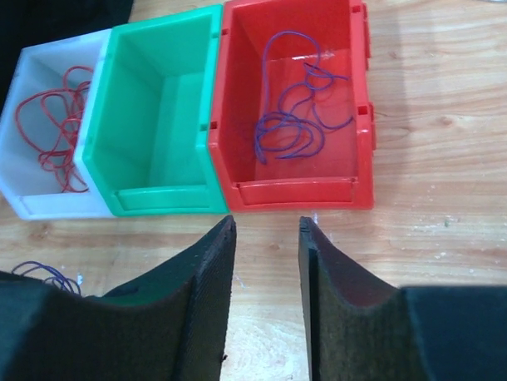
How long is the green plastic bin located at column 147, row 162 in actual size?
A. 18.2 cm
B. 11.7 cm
A
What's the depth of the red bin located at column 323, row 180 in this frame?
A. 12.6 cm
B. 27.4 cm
B
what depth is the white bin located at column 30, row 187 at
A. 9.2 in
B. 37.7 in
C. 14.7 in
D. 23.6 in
C
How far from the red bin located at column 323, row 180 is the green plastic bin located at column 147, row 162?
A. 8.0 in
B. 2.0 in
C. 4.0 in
A
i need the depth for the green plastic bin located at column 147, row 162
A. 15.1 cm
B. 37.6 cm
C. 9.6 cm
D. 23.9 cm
B
